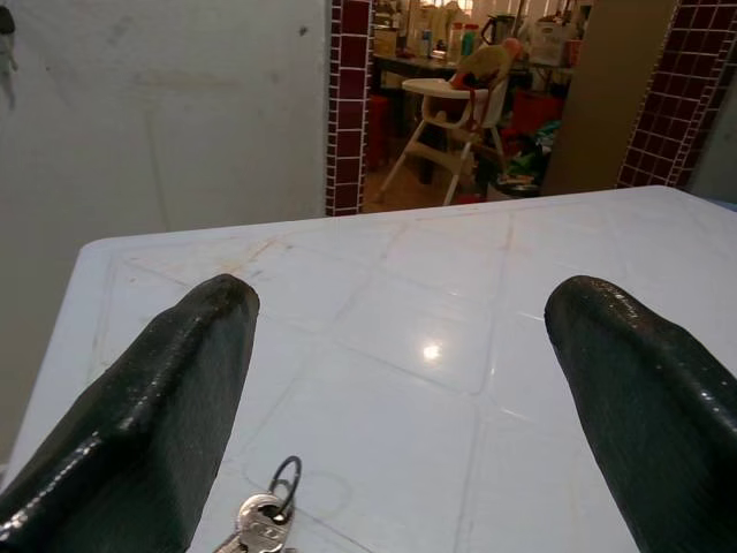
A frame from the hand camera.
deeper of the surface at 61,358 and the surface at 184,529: The surface at 61,358
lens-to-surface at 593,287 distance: 0.092 m
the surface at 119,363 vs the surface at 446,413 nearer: The surface at 119,363
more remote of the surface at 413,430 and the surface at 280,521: The surface at 413,430
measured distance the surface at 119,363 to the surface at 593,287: 0.085 m
